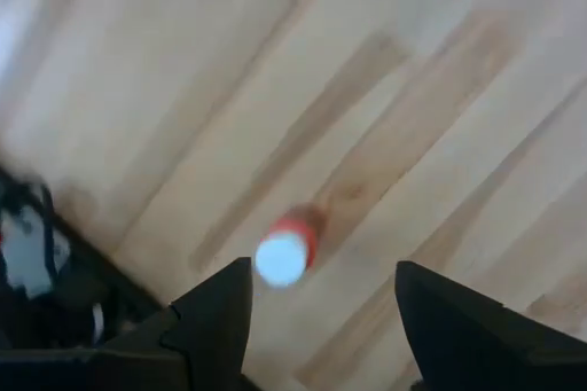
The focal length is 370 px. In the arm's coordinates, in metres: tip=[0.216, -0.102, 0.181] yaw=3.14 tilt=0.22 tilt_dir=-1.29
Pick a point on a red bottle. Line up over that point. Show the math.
Red bottle: at (288, 249)
Going straight down, the gripper lands at: (319, 203)
Error right in the image ≈ -0.017 m
Error up in the image ≈ -0.013 m
Image right, in the arm's axes = (cos(yaw), sin(yaw)) = (cos(3.14), sin(3.14)) = (-1.000, 0.002)
Image up, in the arm's axes = (-sin(yaw), cos(yaw)) = (-0.002, -1.000)
Move = error right * image right + error up * image up = -0.017 * (-1.000, 0.002) + (-0.013) * (-0.002, -1.000) = (0.017, 0.013) m
Target = tip + move = (0.216, -0.102) + (0.017, 0.013) = (0.233, -0.089) m
Distance to move = sqrt(0.017^2 + 0.013^2) = 0.021 m
Already lined up (within 0.02 m)? 0.021 >= 0.02, so no
